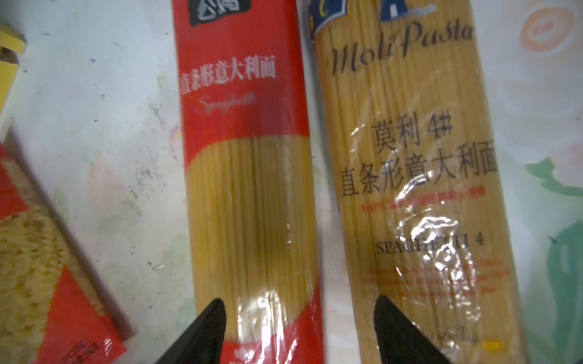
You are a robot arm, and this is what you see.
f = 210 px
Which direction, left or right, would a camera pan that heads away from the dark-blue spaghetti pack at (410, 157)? left
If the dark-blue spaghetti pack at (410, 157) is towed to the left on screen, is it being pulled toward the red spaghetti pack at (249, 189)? yes
